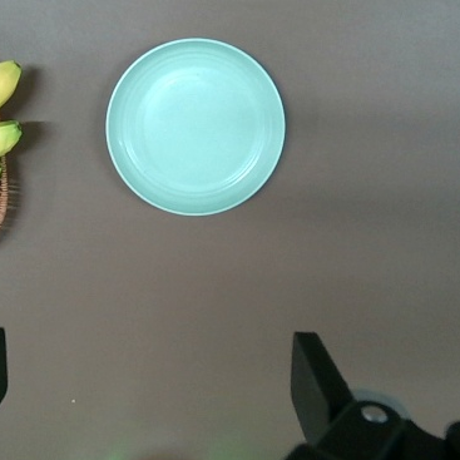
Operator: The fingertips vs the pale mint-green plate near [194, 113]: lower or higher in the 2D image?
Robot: Lower
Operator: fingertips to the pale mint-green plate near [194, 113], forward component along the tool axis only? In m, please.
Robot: About 0.405 meters
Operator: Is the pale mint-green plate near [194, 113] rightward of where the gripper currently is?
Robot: Yes
